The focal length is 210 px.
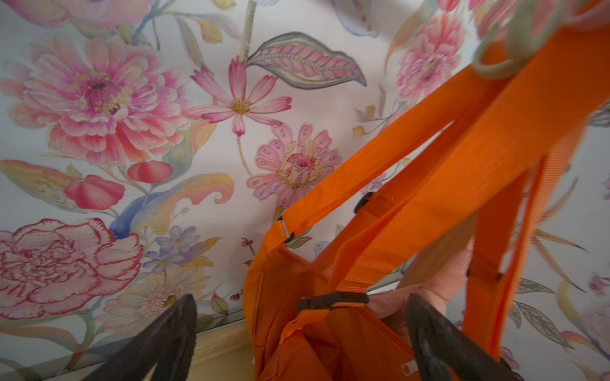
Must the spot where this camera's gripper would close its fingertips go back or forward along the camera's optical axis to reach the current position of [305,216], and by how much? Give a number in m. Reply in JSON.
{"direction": "forward", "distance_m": 0.134}

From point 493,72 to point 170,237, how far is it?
35.8cm

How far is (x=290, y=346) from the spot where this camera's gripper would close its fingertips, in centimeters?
18.2

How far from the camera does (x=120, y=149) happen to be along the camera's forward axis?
20.6 centimetres

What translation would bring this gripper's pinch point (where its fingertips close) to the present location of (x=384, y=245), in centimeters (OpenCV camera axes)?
(5.9, -1.0, 6.0)

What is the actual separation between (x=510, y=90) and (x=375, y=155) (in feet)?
0.30

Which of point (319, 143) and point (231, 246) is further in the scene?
point (231, 246)

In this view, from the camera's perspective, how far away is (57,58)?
0.520ft

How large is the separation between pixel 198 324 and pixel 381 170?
1.304ft

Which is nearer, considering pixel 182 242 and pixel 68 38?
pixel 68 38

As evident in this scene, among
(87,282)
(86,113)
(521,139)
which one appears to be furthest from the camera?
(87,282)

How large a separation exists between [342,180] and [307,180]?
13.5 cm

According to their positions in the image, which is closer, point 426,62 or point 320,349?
point 320,349

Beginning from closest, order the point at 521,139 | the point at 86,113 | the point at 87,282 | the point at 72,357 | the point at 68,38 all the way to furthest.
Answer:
the point at 521,139
the point at 68,38
the point at 86,113
the point at 87,282
the point at 72,357

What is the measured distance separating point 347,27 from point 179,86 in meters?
0.19

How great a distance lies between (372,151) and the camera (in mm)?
191

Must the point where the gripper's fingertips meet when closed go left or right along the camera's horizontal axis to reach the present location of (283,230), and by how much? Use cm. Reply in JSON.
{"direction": "left", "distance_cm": 2.2}

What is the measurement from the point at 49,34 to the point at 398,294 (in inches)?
16.01

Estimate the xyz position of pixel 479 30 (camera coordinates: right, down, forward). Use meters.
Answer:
(0.277, -0.226, 0.333)

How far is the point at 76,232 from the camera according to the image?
22.4 cm

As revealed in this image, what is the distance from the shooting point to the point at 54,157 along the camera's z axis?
0.19m

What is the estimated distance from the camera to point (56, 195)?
201 millimetres

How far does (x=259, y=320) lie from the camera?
0.27 m

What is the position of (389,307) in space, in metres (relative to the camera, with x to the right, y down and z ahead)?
(0.116, 0.151, 0.284)

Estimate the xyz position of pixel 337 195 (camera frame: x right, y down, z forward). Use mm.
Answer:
(35, 8, 209)

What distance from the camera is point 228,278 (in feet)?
1.20

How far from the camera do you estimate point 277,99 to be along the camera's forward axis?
0.826 feet
